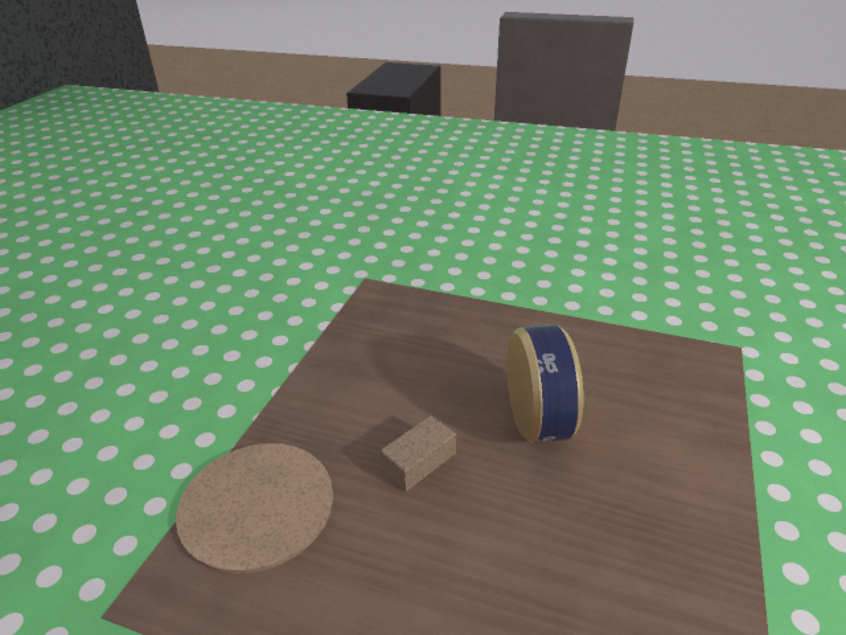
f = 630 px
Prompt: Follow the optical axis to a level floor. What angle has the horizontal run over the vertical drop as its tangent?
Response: 54 degrees

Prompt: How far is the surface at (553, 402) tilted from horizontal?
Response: 66 degrees

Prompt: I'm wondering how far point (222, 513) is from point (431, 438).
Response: 0.150 metres

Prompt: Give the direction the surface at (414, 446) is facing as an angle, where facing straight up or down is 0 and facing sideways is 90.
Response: 0 degrees

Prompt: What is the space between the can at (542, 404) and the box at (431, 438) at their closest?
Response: 0.050 metres

